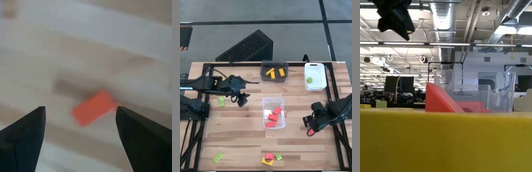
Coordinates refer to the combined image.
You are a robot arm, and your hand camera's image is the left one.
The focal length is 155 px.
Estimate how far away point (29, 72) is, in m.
0.239
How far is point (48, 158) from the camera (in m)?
0.268
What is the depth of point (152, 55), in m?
0.207
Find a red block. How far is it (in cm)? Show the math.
Position in the image: (94, 108)
Endpoints: (76, 121), (112, 97)
Apparent size = sqrt((112 - 76)^2 + (121 - 97)^2) = 43 px
Actual size: about 6.3 cm
Depth = focal length * actual size / apparent size = 155 * 6.3 / 43 = 22.7 cm
